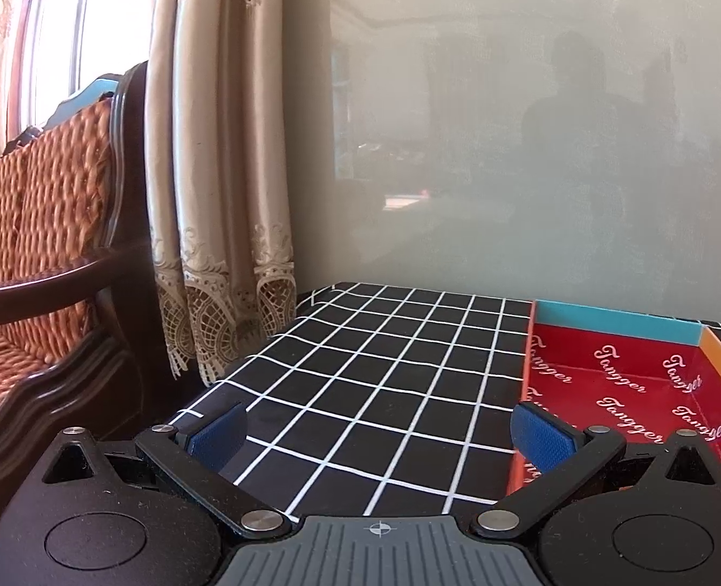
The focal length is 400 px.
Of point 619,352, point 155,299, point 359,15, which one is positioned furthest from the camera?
point 155,299

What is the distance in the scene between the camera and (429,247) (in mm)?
553

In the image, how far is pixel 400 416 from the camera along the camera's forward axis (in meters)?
0.268

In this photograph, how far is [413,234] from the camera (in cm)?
55.6

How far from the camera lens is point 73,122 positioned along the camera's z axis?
596 millimetres

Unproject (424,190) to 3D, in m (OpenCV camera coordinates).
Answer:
(0.086, -0.140, 0.532)

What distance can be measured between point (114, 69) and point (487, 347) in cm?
111.6

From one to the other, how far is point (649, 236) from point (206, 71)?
2.032ft

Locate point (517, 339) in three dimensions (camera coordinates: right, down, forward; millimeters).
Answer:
(154, 45, 375)

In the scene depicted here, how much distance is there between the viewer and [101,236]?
0.571 metres

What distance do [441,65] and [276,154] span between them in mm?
255

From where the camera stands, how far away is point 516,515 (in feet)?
0.194

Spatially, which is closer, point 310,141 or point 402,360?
point 402,360

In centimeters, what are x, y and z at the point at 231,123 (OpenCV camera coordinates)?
(-18.2, -23.7, 51.1)

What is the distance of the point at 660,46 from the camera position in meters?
0.338

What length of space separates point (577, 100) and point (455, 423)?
42.5cm

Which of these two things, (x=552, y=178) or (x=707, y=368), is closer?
(x=707, y=368)

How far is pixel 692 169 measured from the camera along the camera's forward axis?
371 millimetres

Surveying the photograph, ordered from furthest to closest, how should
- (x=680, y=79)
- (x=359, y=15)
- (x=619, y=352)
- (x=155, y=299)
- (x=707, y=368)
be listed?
1. (x=155, y=299)
2. (x=359, y=15)
3. (x=680, y=79)
4. (x=619, y=352)
5. (x=707, y=368)

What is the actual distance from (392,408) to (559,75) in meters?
0.448

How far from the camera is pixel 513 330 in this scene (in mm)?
393

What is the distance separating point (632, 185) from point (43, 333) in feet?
3.522

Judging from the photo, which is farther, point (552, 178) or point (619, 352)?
point (552, 178)
